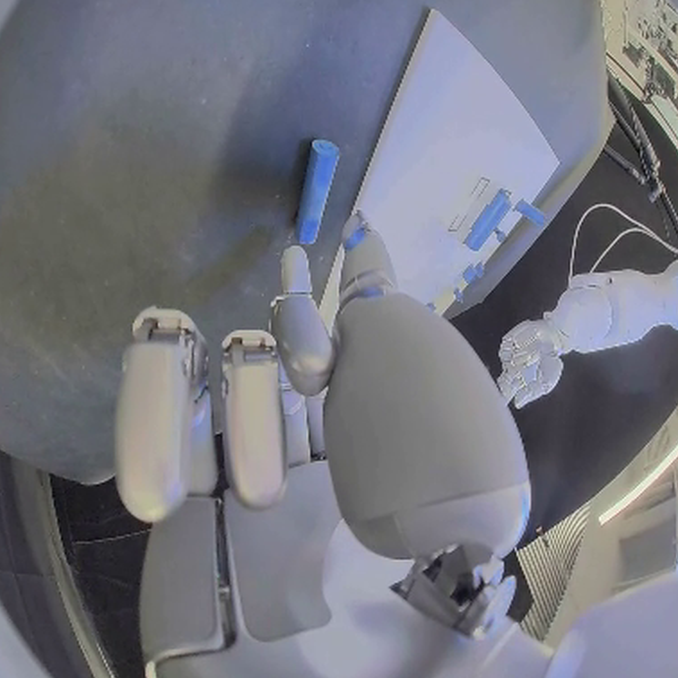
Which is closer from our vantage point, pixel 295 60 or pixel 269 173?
pixel 295 60

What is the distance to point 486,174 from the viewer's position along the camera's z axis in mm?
185

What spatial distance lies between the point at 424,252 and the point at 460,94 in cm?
14.8

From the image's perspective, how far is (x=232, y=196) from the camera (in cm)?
10.7

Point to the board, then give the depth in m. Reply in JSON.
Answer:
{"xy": [449, 139], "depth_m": 0.137}

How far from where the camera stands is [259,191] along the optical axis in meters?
0.113

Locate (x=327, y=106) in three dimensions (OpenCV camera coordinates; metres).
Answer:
(-0.006, -0.088, 0.094)

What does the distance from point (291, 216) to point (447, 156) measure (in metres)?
0.120

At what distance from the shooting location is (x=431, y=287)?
0.353 meters

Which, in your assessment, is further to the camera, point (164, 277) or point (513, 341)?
point (513, 341)

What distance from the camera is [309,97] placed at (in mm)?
87

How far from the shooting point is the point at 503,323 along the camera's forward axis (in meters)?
0.801

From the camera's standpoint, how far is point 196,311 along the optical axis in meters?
0.151

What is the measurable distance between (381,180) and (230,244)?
3.90 inches

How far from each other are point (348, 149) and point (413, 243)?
0.124 m

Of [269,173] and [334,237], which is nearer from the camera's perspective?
[269,173]

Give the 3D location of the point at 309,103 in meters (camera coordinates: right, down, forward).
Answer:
(-0.014, -0.085, 0.089)

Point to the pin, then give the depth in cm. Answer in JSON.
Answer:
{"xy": [316, 189], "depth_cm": 11.3}

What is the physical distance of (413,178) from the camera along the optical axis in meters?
0.153
